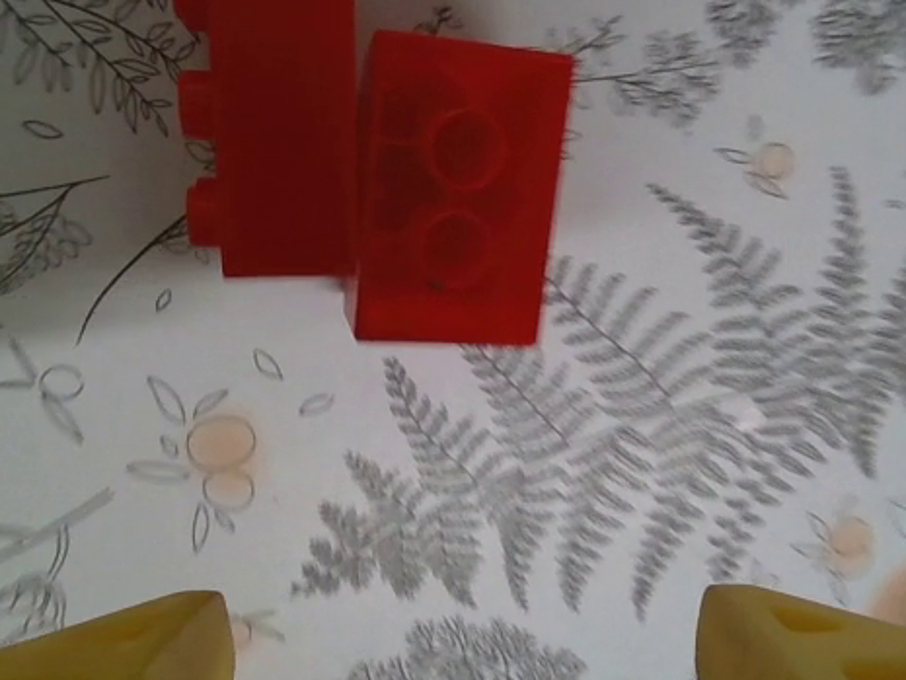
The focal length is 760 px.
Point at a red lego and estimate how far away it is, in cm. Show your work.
Pixel: (458, 117)
Endpoints: (432, 340), (472, 41)
Size in pixels = √((472 − 432)² + (340 − 41)²) = 302 px
Physical size ≈ 4.7 cm
Distance from the camera = focal length × physical size ÷ size in pixels = 760 × 4.7 ÷ 302 = 11.8 cm
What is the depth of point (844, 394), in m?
0.179
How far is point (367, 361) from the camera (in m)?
0.149
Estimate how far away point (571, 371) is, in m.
0.160
